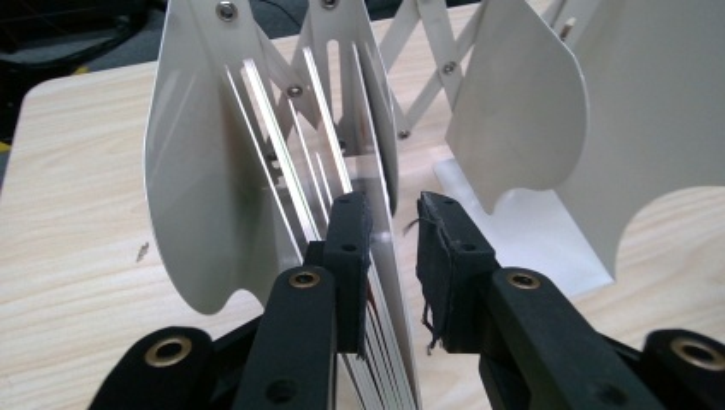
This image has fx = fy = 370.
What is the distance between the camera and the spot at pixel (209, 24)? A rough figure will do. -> 165 mm
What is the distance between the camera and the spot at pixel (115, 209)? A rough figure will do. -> 291 mm
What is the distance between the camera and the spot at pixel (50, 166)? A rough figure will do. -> 312 mm
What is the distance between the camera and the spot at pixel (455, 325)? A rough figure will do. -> 81 mm
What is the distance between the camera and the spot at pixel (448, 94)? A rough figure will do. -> 258 mm
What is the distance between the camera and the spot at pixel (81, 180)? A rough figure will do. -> 305 mm
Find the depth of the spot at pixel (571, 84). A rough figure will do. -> 158 mm
